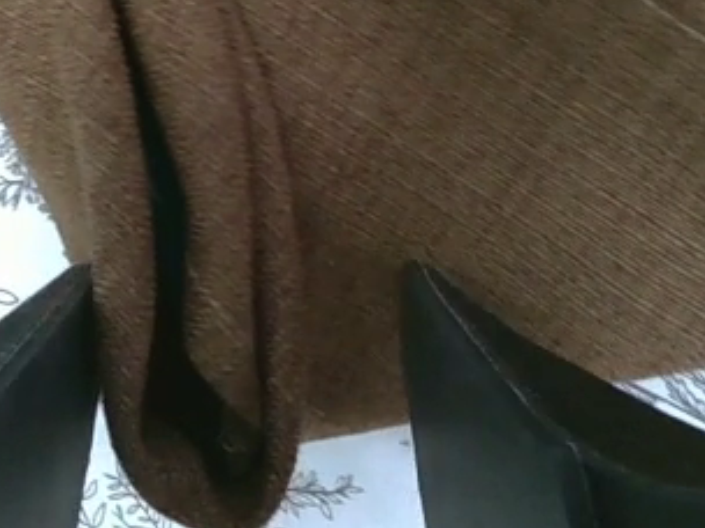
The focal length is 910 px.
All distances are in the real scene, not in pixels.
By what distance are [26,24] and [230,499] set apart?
85 millimetres

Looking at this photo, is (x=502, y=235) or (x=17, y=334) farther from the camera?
(x=502, y=235)

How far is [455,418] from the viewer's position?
113 millimetres

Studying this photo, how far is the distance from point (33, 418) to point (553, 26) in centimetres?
9.1

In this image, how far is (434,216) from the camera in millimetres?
150

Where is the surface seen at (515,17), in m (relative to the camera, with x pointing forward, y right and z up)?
(0.137, 0.024, 0.037)

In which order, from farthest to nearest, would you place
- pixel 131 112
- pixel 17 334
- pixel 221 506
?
pixel 221 506 → pixel 131 112 → pixel 17 334

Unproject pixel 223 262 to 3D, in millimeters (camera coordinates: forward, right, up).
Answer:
(141, -20, 0)

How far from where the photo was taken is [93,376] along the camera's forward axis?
0.445ft

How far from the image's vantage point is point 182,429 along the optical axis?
0.151 m

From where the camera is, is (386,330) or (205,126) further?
(386,330)

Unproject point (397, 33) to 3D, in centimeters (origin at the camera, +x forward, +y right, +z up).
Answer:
(14.0, 0.7, 3.6)

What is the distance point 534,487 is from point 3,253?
0.124 m

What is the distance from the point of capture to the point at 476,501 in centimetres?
10.4

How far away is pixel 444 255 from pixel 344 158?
2.3cm

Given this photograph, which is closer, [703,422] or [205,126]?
[205,126]

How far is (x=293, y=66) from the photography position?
0.468 feet

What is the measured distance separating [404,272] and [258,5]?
49 millimetres

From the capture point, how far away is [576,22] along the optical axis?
13.6 cm

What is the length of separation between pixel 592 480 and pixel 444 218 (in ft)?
0.276

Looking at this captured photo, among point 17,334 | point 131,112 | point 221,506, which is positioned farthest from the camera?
point 221,506

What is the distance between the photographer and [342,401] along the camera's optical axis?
16.3 cm

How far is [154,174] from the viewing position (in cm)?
13.9
